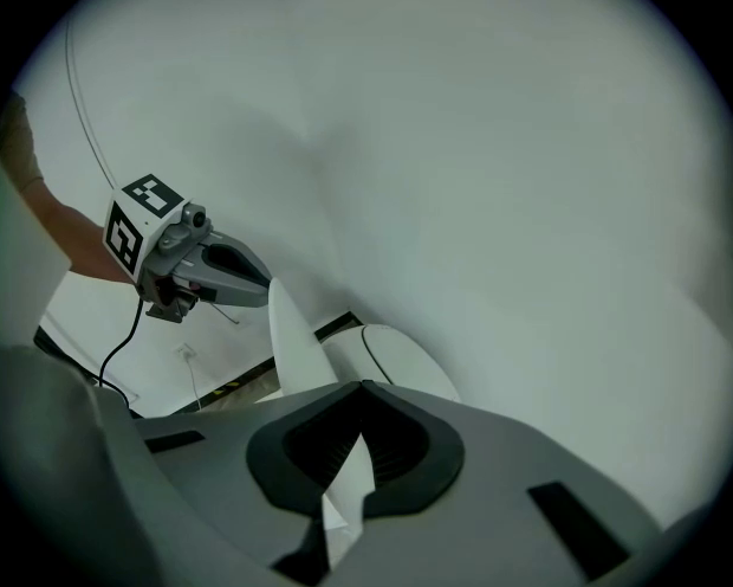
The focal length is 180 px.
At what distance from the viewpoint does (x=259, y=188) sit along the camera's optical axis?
21.63 inches

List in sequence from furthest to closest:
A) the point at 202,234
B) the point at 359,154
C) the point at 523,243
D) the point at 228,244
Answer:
the point at 359,154 → the point at 523,243 → the point at 228,244 → the point at 202,234

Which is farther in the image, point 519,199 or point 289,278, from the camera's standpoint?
point 289,278

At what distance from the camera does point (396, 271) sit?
1.803 ft

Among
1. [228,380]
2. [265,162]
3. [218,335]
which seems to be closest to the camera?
[265,162]

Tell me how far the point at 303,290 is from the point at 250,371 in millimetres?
593

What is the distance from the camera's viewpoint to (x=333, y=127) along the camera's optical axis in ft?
1.380

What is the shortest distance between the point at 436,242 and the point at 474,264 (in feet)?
0.315

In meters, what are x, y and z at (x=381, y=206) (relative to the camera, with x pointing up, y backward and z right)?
(0.237, -0.456, 0.041)

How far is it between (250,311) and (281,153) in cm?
69.2

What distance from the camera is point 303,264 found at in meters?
0.818

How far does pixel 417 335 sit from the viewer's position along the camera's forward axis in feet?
2.032

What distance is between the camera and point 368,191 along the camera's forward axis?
1.526 feet

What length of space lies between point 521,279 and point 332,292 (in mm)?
893

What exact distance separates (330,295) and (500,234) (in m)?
0.884

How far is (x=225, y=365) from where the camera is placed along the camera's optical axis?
0.769 metres

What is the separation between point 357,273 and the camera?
2.646 ft

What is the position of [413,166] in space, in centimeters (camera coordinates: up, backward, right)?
(25.9, -31.2, 9.6)

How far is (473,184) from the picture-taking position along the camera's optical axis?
0.785ft

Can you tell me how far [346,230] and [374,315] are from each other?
42.1 cm

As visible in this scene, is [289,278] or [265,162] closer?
[265,162]

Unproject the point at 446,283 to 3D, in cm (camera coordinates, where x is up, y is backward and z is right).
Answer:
(2.3, -40.2, 18.9)

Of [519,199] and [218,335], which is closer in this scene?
[519,199]
